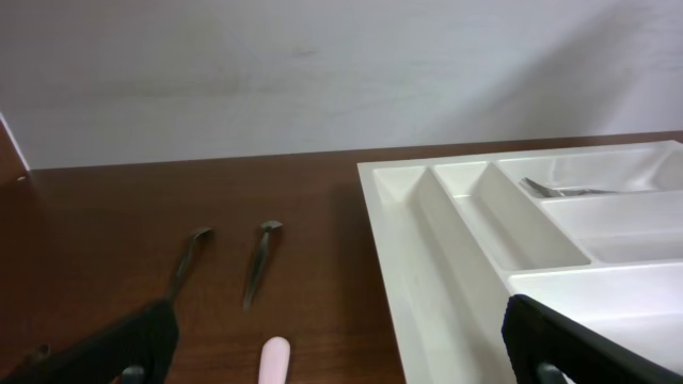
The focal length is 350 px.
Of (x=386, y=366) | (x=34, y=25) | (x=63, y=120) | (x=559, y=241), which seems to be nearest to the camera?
(x=386, y=366)

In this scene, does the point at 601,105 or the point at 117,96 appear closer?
the point at 117,96

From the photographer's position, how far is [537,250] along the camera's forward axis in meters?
0.356

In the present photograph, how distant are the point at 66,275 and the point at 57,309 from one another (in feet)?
0.177

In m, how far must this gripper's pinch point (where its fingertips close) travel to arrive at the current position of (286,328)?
0.232

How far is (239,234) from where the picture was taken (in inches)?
16.88

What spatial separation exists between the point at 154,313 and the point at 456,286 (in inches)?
12.24

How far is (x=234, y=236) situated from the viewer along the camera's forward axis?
1.394ft

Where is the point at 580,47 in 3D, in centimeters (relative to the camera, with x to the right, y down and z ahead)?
(38.5, -23.6, 55.6)

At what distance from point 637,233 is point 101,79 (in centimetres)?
77.4

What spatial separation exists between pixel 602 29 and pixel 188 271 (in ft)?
2.288

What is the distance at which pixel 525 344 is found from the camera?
0.085m

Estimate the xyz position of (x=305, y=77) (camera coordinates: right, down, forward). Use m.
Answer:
(-0.060, -0.189, 0.564)

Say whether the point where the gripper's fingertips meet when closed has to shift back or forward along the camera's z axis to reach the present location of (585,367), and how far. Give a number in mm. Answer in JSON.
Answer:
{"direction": "back", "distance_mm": 30}

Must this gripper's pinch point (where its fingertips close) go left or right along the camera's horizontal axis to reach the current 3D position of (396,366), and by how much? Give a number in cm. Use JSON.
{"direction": "right", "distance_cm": 4.3}

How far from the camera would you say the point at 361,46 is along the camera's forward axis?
0.544 m

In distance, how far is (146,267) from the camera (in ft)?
1.259

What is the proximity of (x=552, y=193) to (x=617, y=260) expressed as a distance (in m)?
0.115

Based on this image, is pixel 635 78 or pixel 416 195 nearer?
pixel 416 195

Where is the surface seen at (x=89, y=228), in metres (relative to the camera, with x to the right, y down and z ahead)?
(-0.335, 0.047, 0.454)

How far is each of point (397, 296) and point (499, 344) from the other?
9.5cm

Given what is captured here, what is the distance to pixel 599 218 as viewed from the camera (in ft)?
1.252

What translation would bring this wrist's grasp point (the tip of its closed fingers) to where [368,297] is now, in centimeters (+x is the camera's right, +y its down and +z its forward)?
(2.6, 6.6, 23.8)

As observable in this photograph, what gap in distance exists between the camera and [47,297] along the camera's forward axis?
0.351m

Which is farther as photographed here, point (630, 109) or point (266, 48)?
point (630, 109)

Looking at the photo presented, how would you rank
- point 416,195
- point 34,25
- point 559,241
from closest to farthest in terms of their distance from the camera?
point 559,241 → point 416,195 → point 34,25

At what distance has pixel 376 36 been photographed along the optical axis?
1.767 ft
